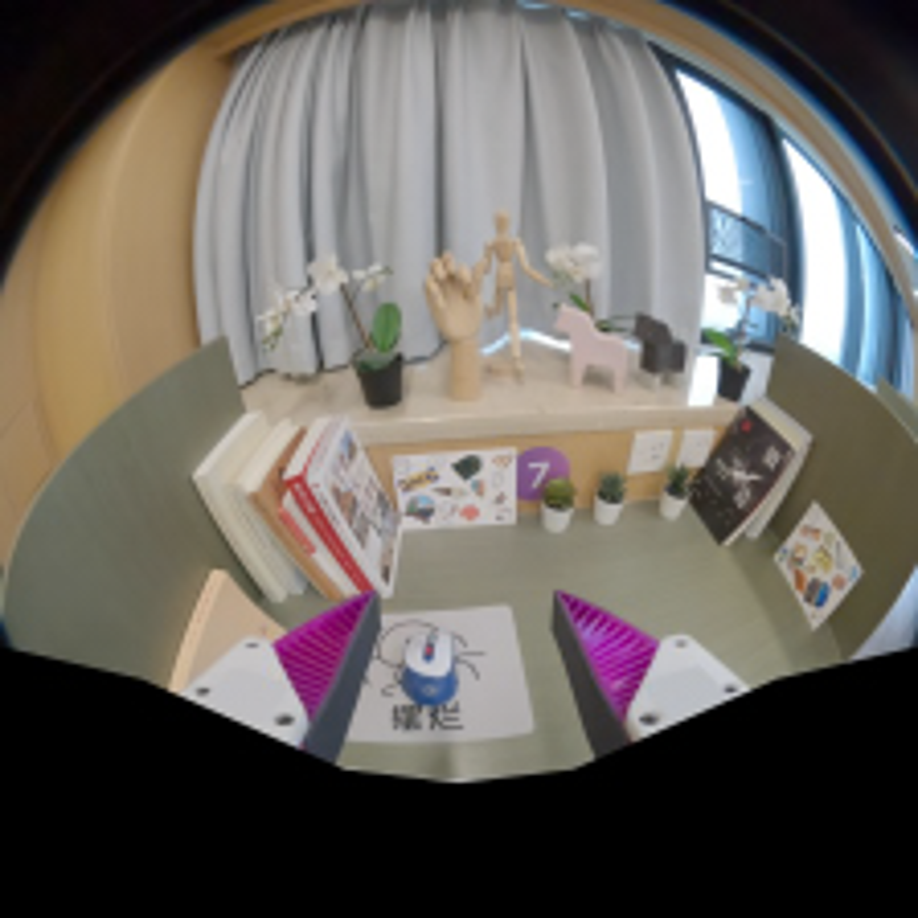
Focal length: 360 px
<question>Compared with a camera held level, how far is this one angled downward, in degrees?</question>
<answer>33°</answer>
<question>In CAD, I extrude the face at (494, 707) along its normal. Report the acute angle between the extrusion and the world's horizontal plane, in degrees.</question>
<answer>88°</answer>
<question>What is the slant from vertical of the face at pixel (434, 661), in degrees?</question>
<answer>82°</answer>
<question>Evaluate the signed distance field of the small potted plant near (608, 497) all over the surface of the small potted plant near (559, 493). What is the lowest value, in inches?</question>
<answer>1.8 inches</answer>
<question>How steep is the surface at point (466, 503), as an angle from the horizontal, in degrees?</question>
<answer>79°</answer>
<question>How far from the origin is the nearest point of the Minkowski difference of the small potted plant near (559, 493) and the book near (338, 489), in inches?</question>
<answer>9.9 inches</answer>
